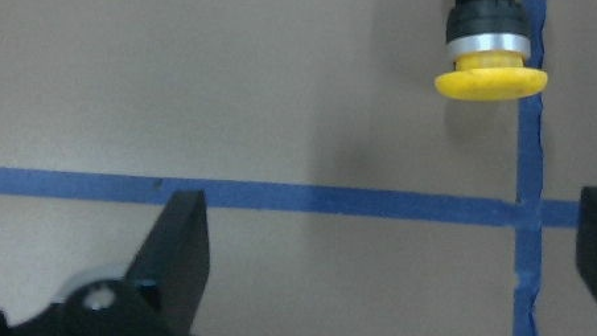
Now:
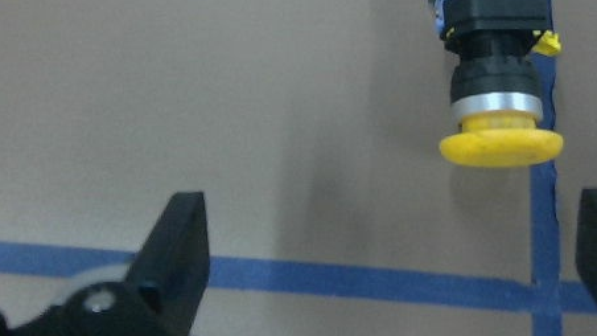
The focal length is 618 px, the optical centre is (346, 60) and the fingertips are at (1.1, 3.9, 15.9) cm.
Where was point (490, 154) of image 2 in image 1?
[480, 89]
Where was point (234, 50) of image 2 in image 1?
out of view
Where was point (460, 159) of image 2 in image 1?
[453, 94]
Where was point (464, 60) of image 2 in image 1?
[459, 2]
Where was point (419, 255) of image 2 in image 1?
[416, 179]
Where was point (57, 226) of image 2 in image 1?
[91, 156]
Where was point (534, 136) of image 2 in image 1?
[521, 74]
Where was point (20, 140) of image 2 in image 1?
[52, 80]
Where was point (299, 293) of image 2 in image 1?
[309, 211]
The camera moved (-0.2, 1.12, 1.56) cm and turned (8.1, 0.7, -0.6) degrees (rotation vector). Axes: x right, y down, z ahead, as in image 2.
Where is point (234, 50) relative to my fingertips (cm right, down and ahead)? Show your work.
Match in image 1: out of view, so can't triangulate
Depth: about 22.8 cm
Right of the camera = (x - centre x) * depth / focal length = (234 - 346) * 22.8 / 618 = -4.1 cm
Down from the camera = (y - centre y) * depth / focal length = (50 - 60) * 22.8 / 618 = -0.4 cm
From the fingertips = (right, down, depth) - fingertips = (-4.1, -0.4, 22.8) - (1.1, 3.9, 15.9) = (-5.2, -4.3, 6.9) cm
Would the fingertips close on that exact spot? no
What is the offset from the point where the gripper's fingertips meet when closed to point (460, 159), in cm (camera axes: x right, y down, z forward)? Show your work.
Match in image 1: (453, 94)
Lens distortion: small
Corrected for the turn = (453, 94) rotated by (-8.1, -0.7, 0.6) degrees = (446, 184)
Parallax in y = 184 - 159 = 25 px
Pixels from centre = 184 - 60 = 124 px
Depth = (focal length * move down - pixels from centre * move ahead) / parallax = (618 * 1.12 - 124 * 1.56) / 25 = (692.16 - 193.44) / 25 = 498.72 / 25 = 19.9 cm
Right of the camera = (x - centre x) * depth / focal length = (460 - 346) * 19.9 / 618 = 3.7 cm
Down from the camera = (y - centre y) * depth / focal length = (159 - 60) * 19.9 / 618 = 3.2 cm
From the fingertips = (right, down, depth) - fingertips = (3.7, 3.2, 19.9) - (1.1, 3.9, 15.9) = (2.6, -0.7, 4.0) cm
Would the fingertips close on that exact spot? no
